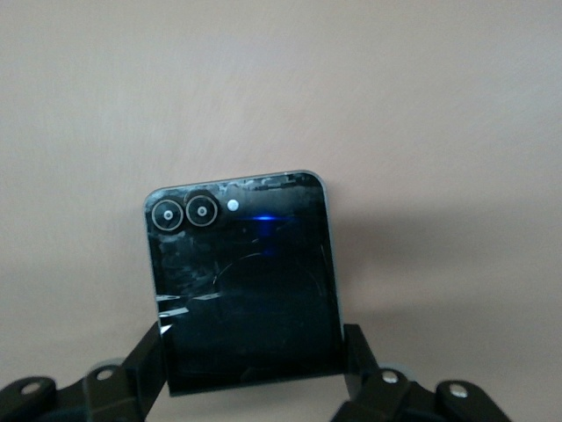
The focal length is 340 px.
Operator: Please report the distance between the lens and point (530, 154).
Robot: 162 mm
Operator: Let me know the depth of point (140, 116).
Robot: 161 mm
Operator: Say which is more distant from the camera: point (270, 267) or point (380, 104).
Robot: point (380, 104)
Operator: How far off is point (415, 72) from whoever took this picture?
Robot: 159 mm
Operator: Give me the range from the camera to point (209, 367).
Robot: 129 mm
